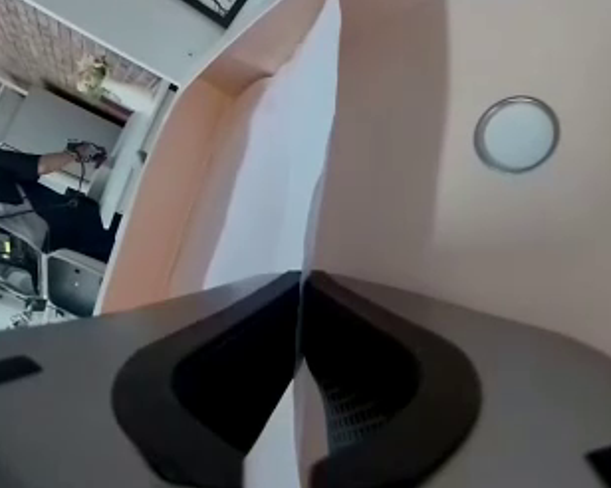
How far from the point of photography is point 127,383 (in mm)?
59

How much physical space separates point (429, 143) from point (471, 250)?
45 millimetres

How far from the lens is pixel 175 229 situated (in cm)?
23.4

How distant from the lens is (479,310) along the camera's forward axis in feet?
0.30

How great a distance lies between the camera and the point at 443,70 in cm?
10.8

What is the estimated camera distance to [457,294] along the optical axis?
0.318 feet

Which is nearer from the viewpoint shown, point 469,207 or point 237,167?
point 469,207

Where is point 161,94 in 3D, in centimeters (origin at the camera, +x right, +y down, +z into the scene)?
(-52.1, -49.5, 91.2)

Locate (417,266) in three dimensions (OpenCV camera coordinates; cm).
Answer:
(4.0, 0.9, 10.8)

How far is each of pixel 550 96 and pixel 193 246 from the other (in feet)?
0.78

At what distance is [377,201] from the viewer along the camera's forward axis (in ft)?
0.41

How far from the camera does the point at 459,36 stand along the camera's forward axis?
10.2cm

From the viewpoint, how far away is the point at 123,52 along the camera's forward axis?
0.34 meters

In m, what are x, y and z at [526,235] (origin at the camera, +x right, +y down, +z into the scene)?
(0.066, 0.002, 0.082)

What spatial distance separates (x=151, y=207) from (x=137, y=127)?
108.7cm

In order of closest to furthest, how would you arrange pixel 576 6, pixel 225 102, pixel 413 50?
pixel 576 6, pixel 413 50, pixel 225 102

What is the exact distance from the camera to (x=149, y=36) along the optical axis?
35.9 centimetres

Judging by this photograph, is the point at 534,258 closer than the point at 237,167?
Yes

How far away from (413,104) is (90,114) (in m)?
2.49

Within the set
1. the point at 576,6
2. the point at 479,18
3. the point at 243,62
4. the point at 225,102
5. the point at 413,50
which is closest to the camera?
the point at 576,6

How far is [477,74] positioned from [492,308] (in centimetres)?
8.7

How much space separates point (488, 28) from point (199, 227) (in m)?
0.23
